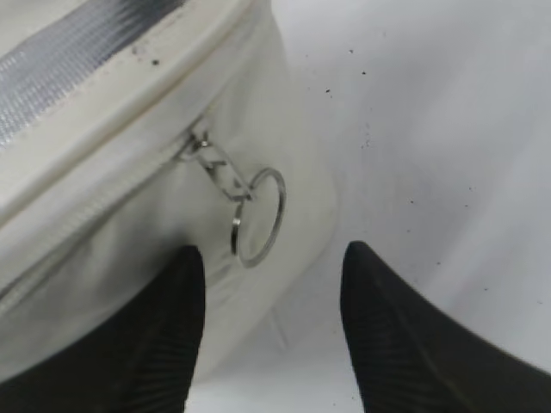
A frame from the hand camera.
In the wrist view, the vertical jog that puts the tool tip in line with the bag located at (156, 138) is 1.9 inches up.
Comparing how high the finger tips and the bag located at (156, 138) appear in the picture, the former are lower.
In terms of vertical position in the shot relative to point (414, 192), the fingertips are further down.
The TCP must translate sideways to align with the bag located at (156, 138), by 0.9 inches left.
